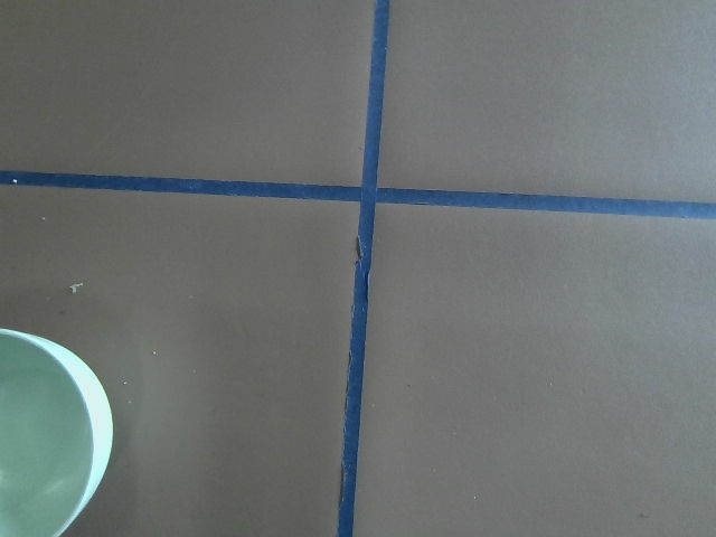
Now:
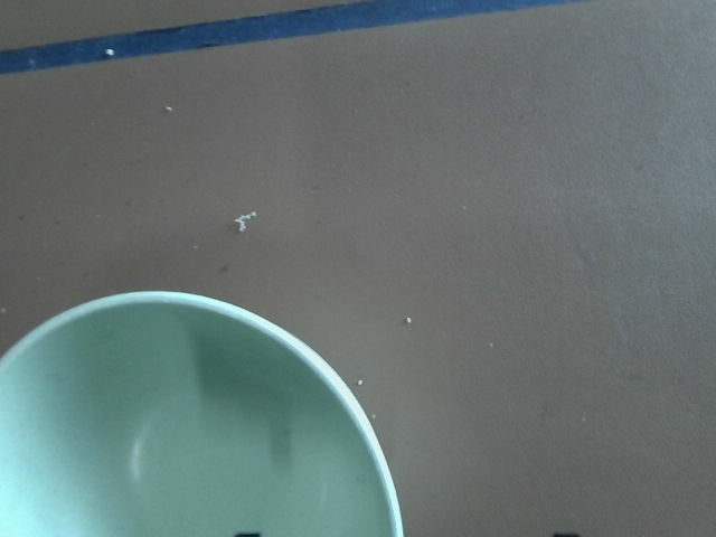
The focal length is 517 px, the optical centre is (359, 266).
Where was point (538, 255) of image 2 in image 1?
[224, 327]
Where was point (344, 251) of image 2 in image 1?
[125, 310]
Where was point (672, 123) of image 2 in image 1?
[298, 268]
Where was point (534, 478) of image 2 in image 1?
[205, 443]
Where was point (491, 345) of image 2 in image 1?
[194, 370]
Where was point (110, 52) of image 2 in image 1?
[15, 180]
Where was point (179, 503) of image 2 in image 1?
[17, 436]
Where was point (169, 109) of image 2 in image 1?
[43, 218]
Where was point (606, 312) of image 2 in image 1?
[253, 361]
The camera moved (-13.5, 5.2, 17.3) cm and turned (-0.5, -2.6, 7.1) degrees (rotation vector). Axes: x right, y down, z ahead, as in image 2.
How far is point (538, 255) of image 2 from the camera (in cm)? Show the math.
Match in image 1: (224, 327)
Lens distortion: small
With the camera's turn undone = (224, 327) rotated by (0.5, 2.6, -7.1) degrees = (257, 336)
Shift in x = 257 − 538 = -281 px
Pixels from centre = 257 − 359 = -102 px
Depth = (focal length × move right − pixels from centre × move ahead) ÷ shift = (517 × (-13.5) − (-102) × 17.3) ÷ (-281) = (-6979.5 − (-1764.6)) ÷ (-281) = -5214.9 ÷ (-281) = 18.6 cm
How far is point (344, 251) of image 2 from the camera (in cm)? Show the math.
Match in image 1: (125, 310)
Lens distortion: small
With the camera's turn undone = (125, 310) rotated by (0.5, 2.6, -7.1) degrees = (160, 331)
Shift in x = 160 − 344 = -184 px
Pixels from centre = 160 − 359 = -199 px
Depth = (focal length × move right − pixels from centre × move ahead) ÷ shift = (517 × (-13.5) − (-199) × 17.3) ÷ (-184) = (-6979.5 − (-3442.7)) ÷ (-184) = -3536.8 ÷ (-184) = 19.2 cm
